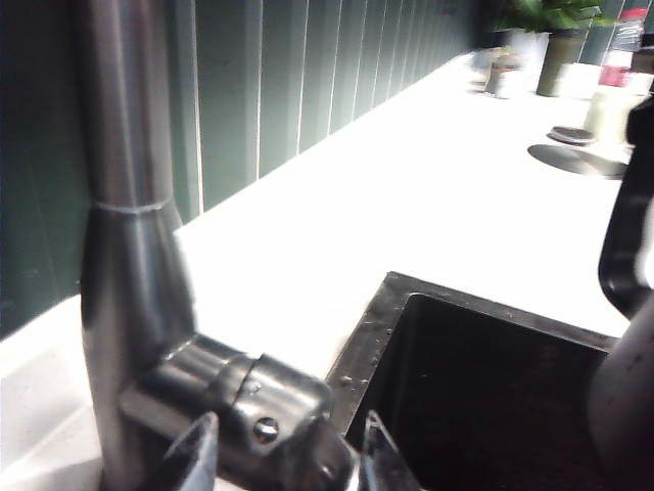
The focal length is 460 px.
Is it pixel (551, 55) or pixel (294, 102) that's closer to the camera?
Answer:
Pixel (294, 102) sits closer.
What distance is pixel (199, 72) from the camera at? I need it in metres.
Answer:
The depth is 0.293 m.
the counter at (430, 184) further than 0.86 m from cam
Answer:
no
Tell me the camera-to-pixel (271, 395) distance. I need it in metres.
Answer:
It's roughly 0.152 m from the lens.
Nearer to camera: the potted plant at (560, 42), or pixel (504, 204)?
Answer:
That would be pixel (504, 204).
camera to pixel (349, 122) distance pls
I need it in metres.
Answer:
About 0.603 m from the camera.
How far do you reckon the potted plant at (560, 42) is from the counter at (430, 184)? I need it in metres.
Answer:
It comes to 0.912 m.
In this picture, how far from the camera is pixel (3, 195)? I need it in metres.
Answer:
It's about 0.195 m away.
